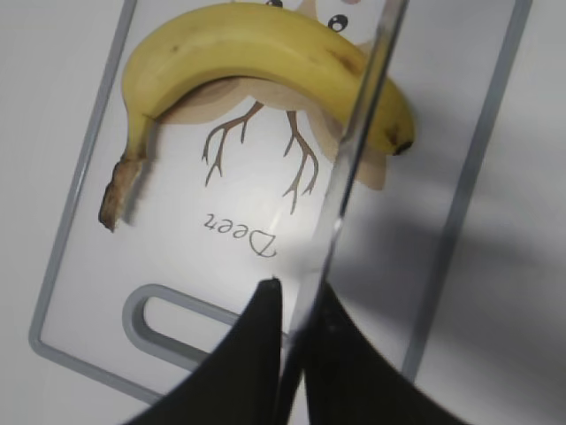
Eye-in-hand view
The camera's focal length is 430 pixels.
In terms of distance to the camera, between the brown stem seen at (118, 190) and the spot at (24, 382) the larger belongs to the spot at (24, 382).
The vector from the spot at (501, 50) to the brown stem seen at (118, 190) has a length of 22.1 cm.
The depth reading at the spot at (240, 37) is 22.3 cm.
